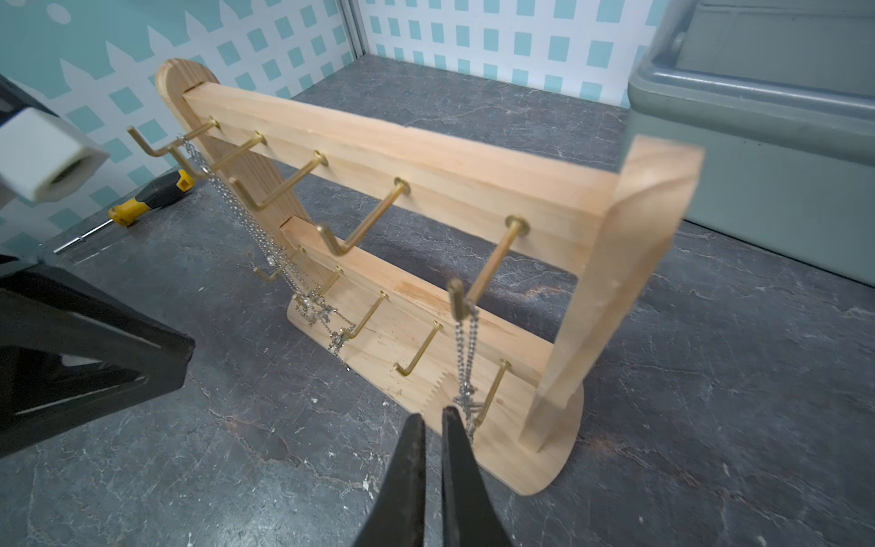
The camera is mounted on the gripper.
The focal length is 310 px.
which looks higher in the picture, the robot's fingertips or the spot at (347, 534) the robot's fingertips
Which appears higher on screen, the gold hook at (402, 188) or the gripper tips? the gold hook at (402, 188)
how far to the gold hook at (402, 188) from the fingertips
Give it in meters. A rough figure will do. 0.07
